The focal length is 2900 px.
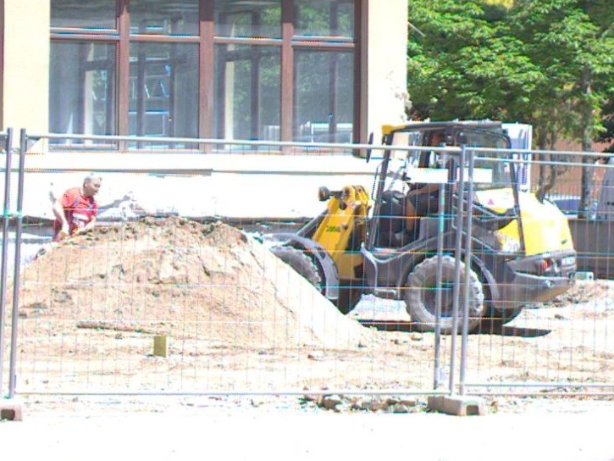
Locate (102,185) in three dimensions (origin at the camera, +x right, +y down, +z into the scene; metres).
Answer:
(-2.51, -0.56, 35.74)

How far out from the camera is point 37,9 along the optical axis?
4084 centimetres

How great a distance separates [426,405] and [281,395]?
4.21 feet

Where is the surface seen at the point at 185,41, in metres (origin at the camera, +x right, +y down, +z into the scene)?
(-1.76, -2.72, 42.01)

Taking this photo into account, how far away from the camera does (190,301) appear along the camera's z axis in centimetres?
3122

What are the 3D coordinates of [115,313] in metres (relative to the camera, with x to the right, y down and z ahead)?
(-2.06, 0.89, 31.21)

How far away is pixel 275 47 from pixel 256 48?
18.8ft

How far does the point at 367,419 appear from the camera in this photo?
2117 centimetres

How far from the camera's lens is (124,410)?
21.2 meters

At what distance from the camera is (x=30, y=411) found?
2027 centimetres

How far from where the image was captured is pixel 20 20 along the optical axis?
1613 inches

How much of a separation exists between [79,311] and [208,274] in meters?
1.45

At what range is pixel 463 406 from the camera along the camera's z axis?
21905mm

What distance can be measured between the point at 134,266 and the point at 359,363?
545 cm

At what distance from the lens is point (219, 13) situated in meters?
48.9

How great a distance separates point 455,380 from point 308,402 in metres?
3.47

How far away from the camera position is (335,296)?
31657mm
